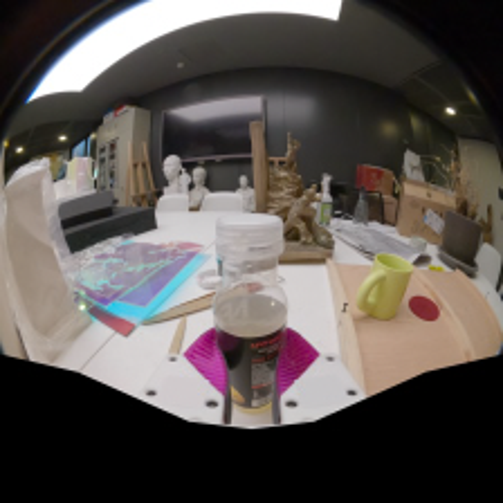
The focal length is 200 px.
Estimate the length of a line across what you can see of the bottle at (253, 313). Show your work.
True size ≈ 3.8 cm
Edges: (214, 313), (286, 313)
Size in the image = 286 − 214 = 72 px
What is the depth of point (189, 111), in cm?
212.7
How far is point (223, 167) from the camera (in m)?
2.434
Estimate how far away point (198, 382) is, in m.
0.072
